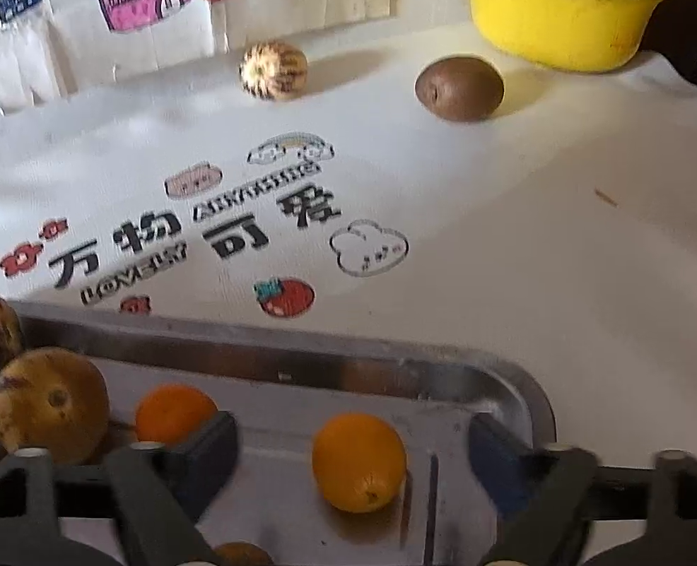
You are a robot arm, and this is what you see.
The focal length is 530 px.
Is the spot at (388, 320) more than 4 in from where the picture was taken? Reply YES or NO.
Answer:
YES.
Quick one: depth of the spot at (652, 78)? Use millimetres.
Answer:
That's 435 mm.
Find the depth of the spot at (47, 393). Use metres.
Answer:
0.173 m or so.
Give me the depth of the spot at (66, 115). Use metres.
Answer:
Looks like 0.378 m.
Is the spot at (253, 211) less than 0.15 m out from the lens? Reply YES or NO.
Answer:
NO.
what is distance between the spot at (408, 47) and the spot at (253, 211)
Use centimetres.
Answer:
They're about 27.4 cm apart.
